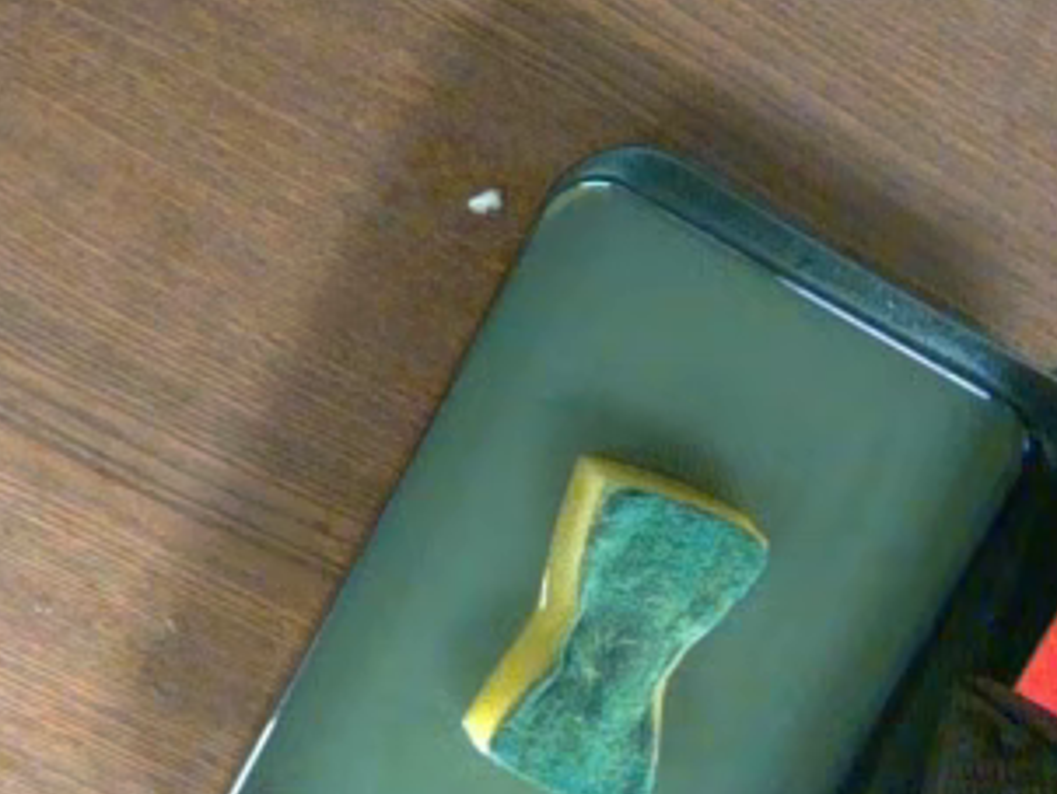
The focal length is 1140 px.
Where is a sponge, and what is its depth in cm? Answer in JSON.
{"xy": [652, 550], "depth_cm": 32.2}
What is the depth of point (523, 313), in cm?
34.1
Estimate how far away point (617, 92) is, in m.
0.34
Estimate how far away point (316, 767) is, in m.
0.35
